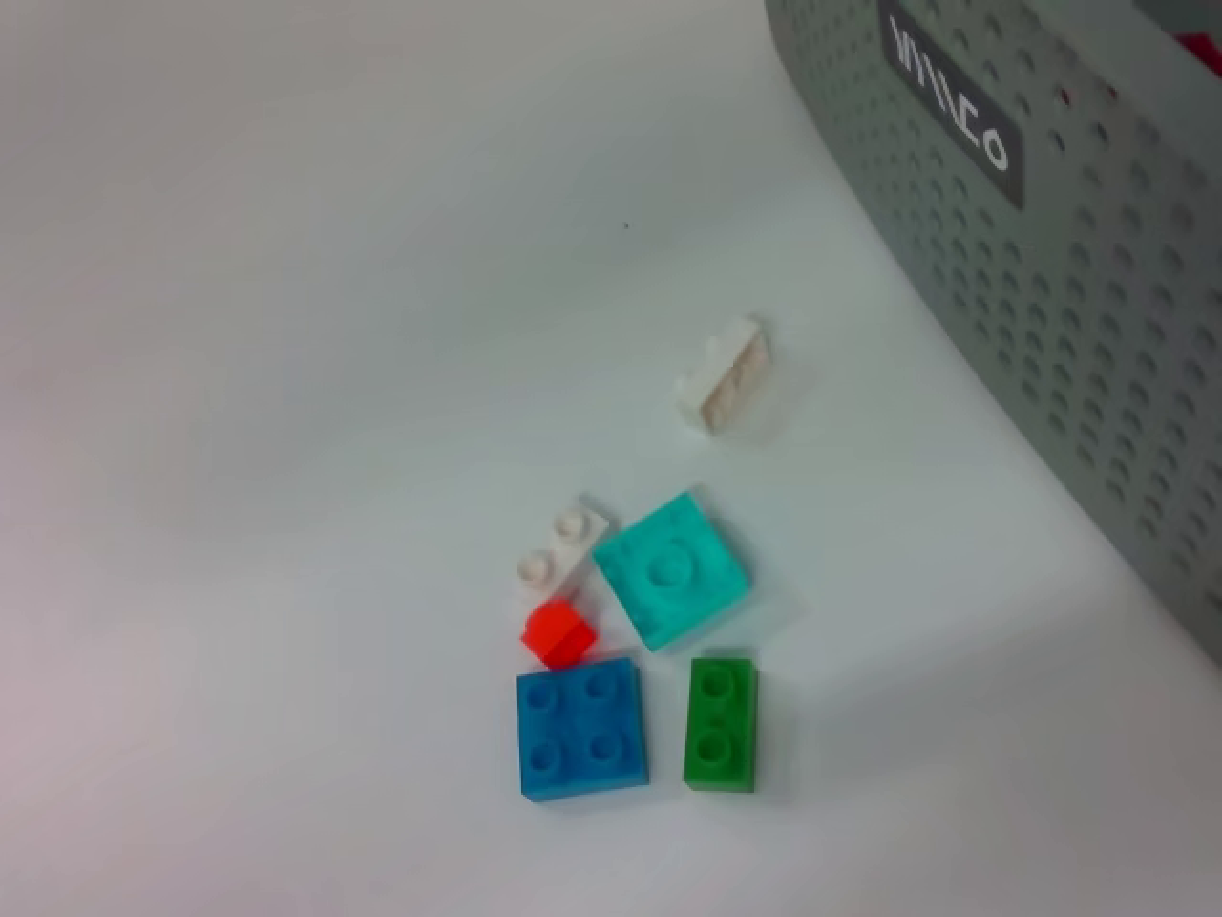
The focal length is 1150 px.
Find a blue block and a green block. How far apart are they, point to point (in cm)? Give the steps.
Blue block: at (579, 730), depth ≈ 29.3 cm
Green block: at (718, 723), depth ≈ 28.5 cm
Offset across the image ≈ 3.5 cm
Depth offset = 29.3 - 28.5 = 0.8 cm
Total distance = √(offset across the image² + depth offset²) = √(3.5² + 0.8²) = 3.6 cm
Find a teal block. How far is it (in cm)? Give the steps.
Location: (671, 566)
Edge pixels: (621, 606), (729, 541)
Apparent span = √((729 - 621)² + (606 - 541)²) = 126 px
Actual span ≈ 3.3 cm
Distance from the camera = focal length · actual span / apparent span = 1150 · 3.3 / 126 = 30.1 cm
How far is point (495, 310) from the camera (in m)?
0.377
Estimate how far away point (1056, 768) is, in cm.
26.8
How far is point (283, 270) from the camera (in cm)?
41.2
